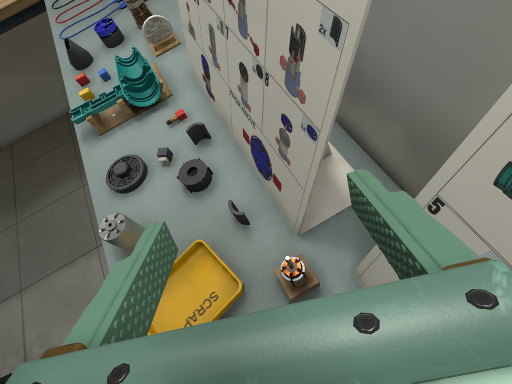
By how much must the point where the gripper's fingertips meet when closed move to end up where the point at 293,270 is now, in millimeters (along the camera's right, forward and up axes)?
(38, 154, -71)

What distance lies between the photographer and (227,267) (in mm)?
375

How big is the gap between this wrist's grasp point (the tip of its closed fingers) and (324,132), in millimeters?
120

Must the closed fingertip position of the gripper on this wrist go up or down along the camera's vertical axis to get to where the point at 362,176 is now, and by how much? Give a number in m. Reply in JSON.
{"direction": "up", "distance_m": 0.018}

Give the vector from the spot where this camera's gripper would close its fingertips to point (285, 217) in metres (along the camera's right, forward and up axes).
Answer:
(0.040, 0.254, -0.024)

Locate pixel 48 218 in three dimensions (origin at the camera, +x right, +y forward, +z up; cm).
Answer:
(-109.3, 154.2, -14.0)

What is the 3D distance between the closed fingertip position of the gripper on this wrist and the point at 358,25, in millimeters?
123

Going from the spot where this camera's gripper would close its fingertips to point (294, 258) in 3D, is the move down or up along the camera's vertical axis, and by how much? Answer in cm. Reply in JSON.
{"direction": "down", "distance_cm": 5.9}

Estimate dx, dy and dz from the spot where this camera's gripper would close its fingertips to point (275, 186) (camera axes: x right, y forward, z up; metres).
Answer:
(0.026, 0.244, 0.019)

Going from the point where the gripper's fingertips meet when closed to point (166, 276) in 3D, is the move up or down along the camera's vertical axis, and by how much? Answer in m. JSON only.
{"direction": "down", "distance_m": 0.029}

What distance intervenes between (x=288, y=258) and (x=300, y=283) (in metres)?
0.066

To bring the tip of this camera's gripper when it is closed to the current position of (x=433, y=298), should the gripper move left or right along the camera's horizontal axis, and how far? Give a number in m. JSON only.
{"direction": "right", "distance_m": 0.033}

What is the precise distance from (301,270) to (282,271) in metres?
0.025

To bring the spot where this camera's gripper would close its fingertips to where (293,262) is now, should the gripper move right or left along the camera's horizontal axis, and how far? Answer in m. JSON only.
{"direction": "right", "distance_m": 0.039}

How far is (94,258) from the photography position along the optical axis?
1.369 metres

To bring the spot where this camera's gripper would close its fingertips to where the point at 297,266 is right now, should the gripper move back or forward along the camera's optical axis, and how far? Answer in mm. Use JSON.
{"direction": "forward", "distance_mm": 155}

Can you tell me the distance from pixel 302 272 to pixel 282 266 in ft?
0.076

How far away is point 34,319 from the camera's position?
50.88 inches

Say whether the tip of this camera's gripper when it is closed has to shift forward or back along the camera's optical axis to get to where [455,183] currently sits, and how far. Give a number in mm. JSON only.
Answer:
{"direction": "forward", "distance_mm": 33}

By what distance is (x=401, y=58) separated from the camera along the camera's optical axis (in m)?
0.273
